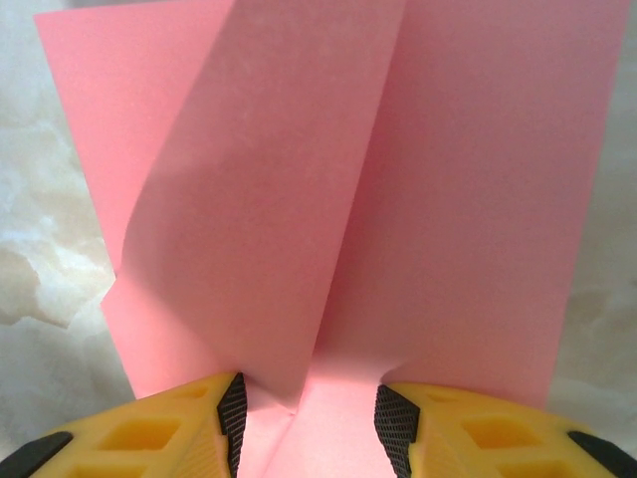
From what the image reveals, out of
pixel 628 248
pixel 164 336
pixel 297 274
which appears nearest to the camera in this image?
pixel 628 248

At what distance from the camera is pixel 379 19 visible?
61 millimetres

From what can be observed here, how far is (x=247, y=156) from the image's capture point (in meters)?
0.077

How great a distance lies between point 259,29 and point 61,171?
62 mm

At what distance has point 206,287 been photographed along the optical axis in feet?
0.305

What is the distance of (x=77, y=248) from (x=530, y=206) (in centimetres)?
10.6

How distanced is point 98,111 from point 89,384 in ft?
0.294

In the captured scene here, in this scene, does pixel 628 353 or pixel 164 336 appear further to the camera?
pixel 164 336

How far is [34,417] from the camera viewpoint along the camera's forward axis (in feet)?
0.480

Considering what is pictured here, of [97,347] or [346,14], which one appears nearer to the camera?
[346,14]

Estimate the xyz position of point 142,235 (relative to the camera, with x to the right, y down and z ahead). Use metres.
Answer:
(-0.042, -0.002, 0.094)

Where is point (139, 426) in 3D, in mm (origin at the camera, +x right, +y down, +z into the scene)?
(-33, 34, 71)

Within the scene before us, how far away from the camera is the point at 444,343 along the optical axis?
0.259ft

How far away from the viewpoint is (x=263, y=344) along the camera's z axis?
9.4 centimetres

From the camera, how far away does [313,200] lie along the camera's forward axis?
0.077 meters

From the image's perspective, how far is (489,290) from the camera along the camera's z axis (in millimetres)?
72
